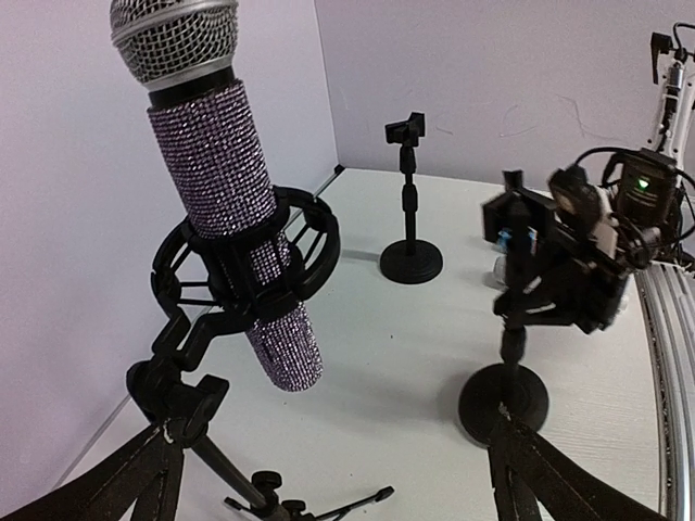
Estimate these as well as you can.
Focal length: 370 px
Tell me the distance from the viewpoint to the spot at (178, 16). (Unit: inches) -> Somewhere near 3.8 inches.
Depth reading at the spot at (389, 80) (inches)? -> Roughly 33.1 inches.
So how far away from us is the spot at (422, 464) in this picture (inches)? -> It's about 14.0 inches away.
Compute the depth of the spot at (616, 376) in camera coordinates. (Unit: inches) -> Looks like 15.0 inches.
Note to self: check how much farther the spot at (375, 129) is from the camera than the spot at (98, 118). (Unit: inches) -> About 21.4 inches further away.
How far into the scene is the spot at (393, 353), counting from the camera (inches)? -> 19.3 inches from the camera.
distance from the spot at (616, 376) to the spot at (375, 129) (inches)? -> approx 31.2 inches
